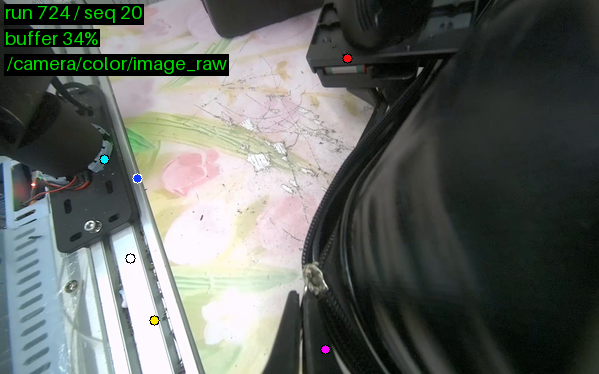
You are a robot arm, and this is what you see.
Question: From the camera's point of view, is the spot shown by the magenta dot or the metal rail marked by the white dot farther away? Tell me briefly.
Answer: The metal rail marked by the white dot is the more distant one.

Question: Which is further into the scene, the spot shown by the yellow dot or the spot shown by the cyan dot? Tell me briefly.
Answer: The spot shown by the cyan dot sits farther back.

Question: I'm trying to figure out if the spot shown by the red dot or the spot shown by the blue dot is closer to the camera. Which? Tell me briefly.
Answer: Going with the spot shown by the red dot.

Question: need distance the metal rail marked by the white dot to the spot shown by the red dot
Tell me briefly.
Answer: About 0.258 m.

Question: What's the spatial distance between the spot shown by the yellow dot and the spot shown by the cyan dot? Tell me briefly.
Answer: Approximately 0.168 m.

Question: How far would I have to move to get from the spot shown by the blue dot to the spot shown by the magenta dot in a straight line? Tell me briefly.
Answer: Close to 0.265 m.

